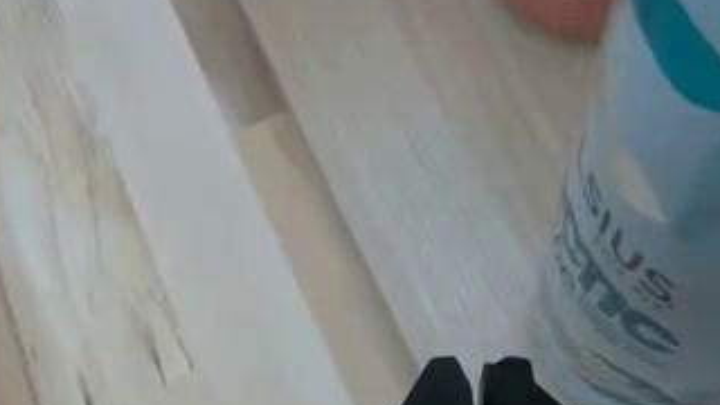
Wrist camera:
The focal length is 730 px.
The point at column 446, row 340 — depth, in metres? 0.192 metres
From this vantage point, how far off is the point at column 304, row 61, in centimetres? 23.5 centimetres
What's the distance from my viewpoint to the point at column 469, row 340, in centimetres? 19.0 centimetres
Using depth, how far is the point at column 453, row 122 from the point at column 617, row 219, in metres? 0.130 metres
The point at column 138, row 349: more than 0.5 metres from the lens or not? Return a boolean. false
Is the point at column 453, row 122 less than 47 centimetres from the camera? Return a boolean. true
